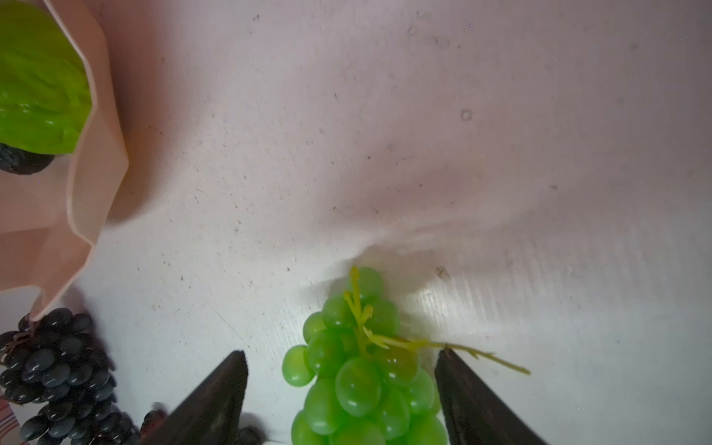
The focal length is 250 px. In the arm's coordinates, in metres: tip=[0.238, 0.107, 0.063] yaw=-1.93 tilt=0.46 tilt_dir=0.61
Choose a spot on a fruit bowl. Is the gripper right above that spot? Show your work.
Fruit bowl: at (55, 204)
Spot straight below the gripper: (356, 330)
Gap right in the image ≈ -0.261 m
Gap up in the image ≈ 0.039 m
Image right, in the arm's axes = (cos(yaw), sin(yaw)) = (cos(-1.93), sin(-1.93)) = (-0.352, -0.936)
Image up, in the arm's axes = (-sin(yaw), cos(yaw)) = (0.936, -0.352)
Move = gap right · image right + gap up · image up = -0.261 · (-0.352, -0.936) + 0.039 · (0.936, -0.352) = (0.128, 0.231) m
New position = tip + move = (0.238, 0.107) + (0.128, 0.231) = (0.366, 0.338) m
Length of the move = √(0.128² + 0.231²) = 0.264 m
Lined up (within 0.02 m)? 0.264 ≥ 0.02, so no
